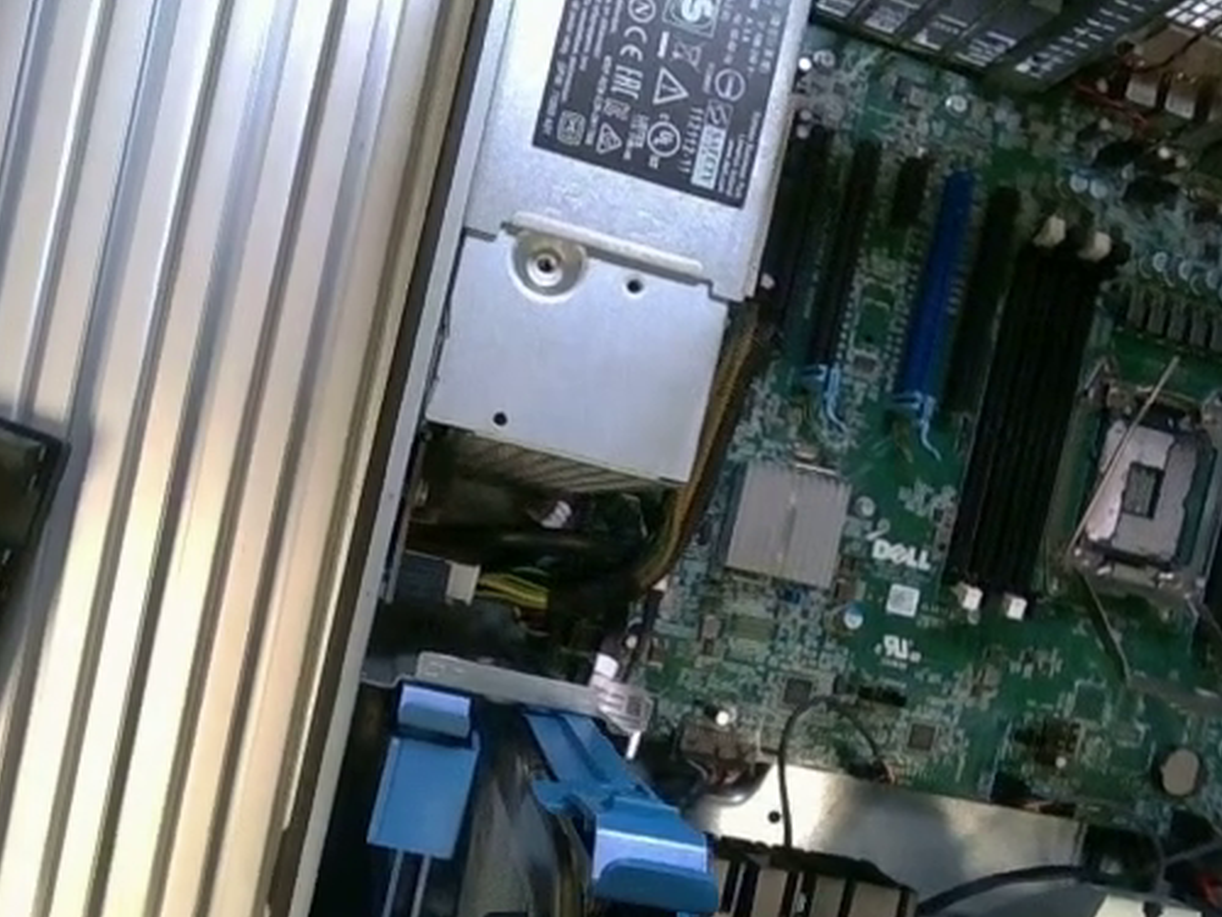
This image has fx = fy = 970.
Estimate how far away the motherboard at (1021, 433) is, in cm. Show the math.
Physical size ≈ 28.9 cm
Edges: (946, 793), (1093, 89)
Apparent size = sqrt((1093 - 946)^2 + (793 - 89)^2) = 719 px
Distance = focal length * physical size / apparent size = 970 * 28.9 / 719 = 39.0 cm
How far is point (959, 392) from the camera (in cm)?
38.0
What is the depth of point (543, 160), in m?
0.21
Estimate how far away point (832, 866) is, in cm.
31.9
